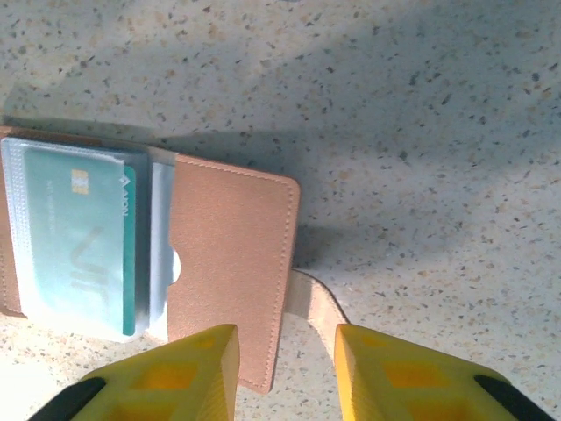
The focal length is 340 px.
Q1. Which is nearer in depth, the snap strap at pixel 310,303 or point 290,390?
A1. snap strap at pixel 310,303

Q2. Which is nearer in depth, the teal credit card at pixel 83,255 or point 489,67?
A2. point 489,67

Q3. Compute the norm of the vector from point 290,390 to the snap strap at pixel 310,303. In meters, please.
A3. 0.069

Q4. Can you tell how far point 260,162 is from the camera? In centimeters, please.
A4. 15.8

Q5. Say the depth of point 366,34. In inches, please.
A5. 5.5

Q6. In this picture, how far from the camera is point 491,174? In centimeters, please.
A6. 15.0

